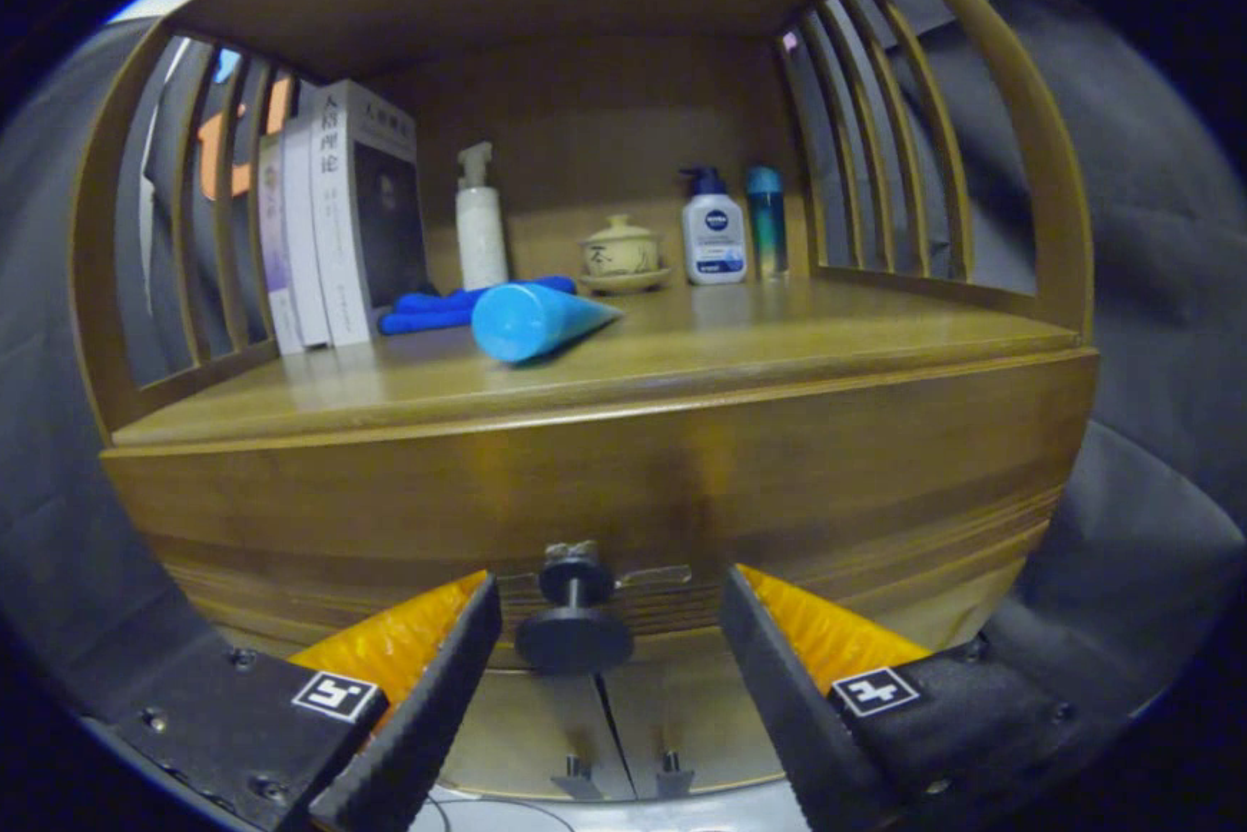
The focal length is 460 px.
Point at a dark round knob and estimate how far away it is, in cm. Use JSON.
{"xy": [574, 622], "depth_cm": 10.6}
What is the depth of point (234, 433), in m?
0.13
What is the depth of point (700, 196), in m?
0.39
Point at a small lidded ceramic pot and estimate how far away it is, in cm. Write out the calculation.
Pixel: (622, 249)
Opposite edges: (581, 254), (663, 254)
Size in the image = 663 - 581 = 82 px
Physical size ≈ 7.1 cm
Depth = focal length · physical size / size in the image = 460 · 7.1 / 82 = 39.8 cm
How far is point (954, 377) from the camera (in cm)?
13.4
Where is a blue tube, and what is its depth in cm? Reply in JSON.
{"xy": [537, 315], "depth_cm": 15.3}
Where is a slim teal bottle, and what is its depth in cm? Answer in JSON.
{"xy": [766, 219], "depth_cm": 41.7}
